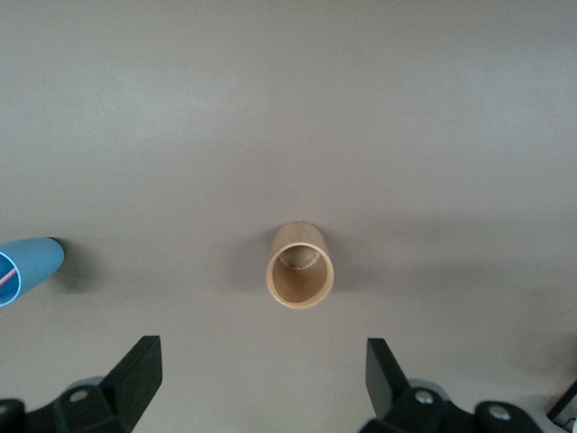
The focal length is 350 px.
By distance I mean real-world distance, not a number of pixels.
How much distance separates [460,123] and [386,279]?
0.827ft

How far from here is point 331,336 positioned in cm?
56.2

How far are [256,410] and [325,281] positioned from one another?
323mm

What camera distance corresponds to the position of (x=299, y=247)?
52.2 centimetres

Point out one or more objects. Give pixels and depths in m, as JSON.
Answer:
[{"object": "cup", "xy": [29, 268], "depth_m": 0.455}]

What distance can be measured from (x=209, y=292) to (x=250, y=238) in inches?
4.36

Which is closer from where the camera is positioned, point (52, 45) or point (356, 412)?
point (52, 45)

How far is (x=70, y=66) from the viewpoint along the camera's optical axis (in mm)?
485

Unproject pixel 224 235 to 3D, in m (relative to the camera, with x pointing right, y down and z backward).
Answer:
(-0.100, 0.027, -0.531)

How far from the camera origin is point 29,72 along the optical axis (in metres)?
0.487

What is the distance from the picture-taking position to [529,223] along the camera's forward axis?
519 mm

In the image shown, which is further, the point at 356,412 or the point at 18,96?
the point at 356,412

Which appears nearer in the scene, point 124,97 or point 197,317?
point 124,97

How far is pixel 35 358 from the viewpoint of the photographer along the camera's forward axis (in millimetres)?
579

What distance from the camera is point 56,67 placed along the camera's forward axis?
0.485 meters

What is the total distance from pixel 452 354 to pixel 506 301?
0.121 metres

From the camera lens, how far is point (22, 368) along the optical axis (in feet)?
1.913

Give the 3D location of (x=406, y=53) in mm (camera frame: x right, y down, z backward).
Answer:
(158, -225, -475)
